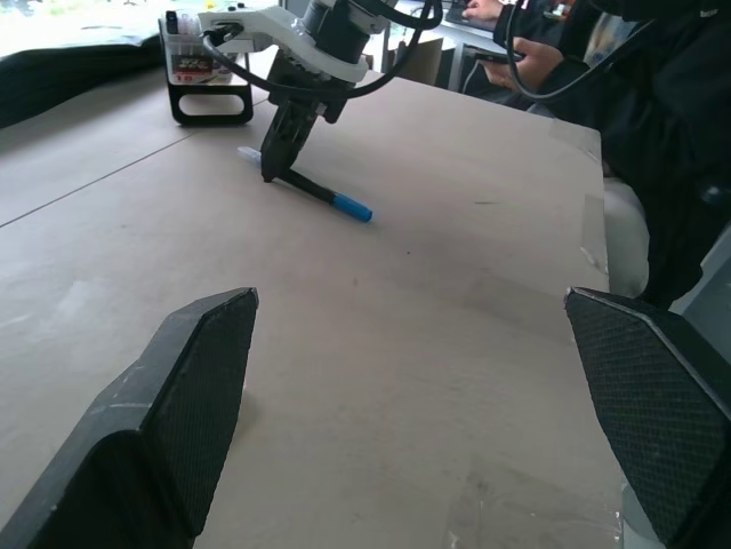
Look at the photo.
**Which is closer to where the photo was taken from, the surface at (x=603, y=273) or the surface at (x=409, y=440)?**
The surface at (x=409, y=440).

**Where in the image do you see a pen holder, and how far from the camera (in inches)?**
(x=205, y=86), 17.0 inches

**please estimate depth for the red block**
I don't see a red block.

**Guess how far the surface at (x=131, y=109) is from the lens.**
~18.3 inches.

